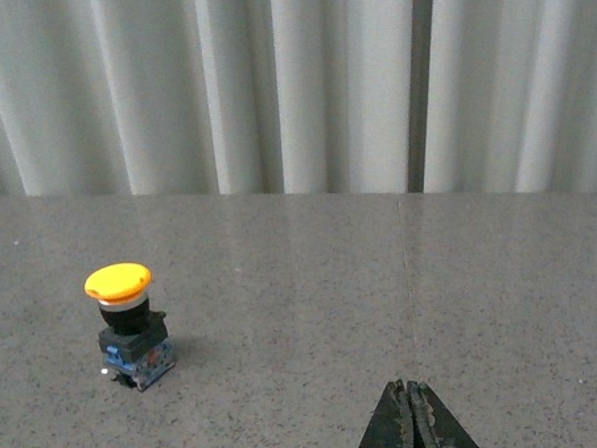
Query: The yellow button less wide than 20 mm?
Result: No.
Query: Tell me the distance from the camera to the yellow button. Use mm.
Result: The depth is 313 mm.
